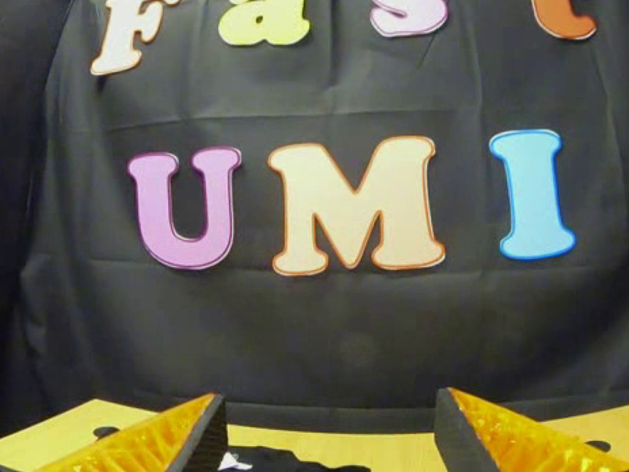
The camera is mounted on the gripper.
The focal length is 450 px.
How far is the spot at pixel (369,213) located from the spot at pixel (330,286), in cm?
18.5 centimeters

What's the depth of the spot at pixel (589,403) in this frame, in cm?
78.5 centimeters

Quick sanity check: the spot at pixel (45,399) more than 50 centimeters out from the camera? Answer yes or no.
Yes

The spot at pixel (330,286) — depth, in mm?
903 millimeters

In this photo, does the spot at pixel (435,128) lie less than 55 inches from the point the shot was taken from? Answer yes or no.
Yes

